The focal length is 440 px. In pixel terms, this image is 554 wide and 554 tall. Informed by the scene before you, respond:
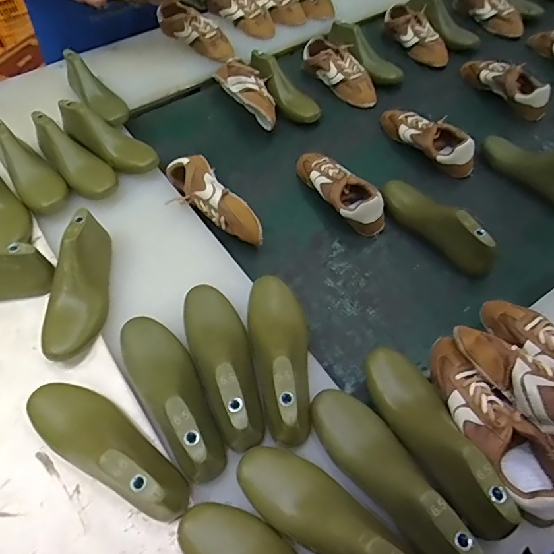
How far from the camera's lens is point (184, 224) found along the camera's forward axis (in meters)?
0.751

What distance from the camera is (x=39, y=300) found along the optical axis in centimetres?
65.6

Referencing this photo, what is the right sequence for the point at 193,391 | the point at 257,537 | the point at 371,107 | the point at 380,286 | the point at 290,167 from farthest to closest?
1. the point at 371,107
2. the point at 290,167
3. the point at 380,286
4. the point at 193,391
5. the point at 257,537

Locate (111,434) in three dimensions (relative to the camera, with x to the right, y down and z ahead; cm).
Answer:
(-18.3, 17.5, 48.6)

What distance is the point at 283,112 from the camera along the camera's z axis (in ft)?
3.271

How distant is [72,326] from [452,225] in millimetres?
609

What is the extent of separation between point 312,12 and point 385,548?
119.4cm

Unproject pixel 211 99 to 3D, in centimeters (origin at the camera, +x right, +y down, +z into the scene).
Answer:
(-15.7, -42.5, 104.8)

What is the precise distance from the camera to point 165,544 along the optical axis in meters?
0.492

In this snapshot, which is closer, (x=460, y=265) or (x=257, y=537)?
(x=257, y=537)

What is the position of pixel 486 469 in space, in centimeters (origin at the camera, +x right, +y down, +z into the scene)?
(21.8, 20.0, 45.5)

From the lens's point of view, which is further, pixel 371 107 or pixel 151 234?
pixel 371 107

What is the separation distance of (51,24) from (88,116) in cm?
49.0

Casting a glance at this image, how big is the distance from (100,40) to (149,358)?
0.918 meters

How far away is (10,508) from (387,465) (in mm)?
443

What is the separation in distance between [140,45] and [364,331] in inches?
35.69

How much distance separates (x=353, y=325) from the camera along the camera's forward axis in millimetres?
690

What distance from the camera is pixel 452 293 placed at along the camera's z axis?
0.739m

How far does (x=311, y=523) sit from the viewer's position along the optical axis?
45.6cm

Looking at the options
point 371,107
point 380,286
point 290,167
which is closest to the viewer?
point 380,286

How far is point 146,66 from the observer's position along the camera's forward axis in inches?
41.39

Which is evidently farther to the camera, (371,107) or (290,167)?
(371,107)

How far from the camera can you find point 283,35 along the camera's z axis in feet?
3.654
